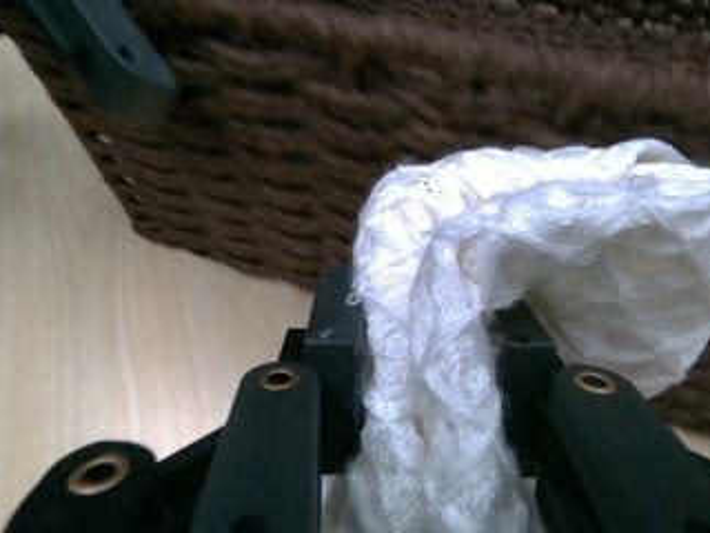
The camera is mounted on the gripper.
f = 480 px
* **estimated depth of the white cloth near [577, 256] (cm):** 7.2
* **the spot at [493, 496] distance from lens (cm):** 7.0
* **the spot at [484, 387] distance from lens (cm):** 7.2
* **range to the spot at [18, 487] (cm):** 16.6
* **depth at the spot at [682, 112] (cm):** 8.5
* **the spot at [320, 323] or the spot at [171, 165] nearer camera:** spot at [320, 323]
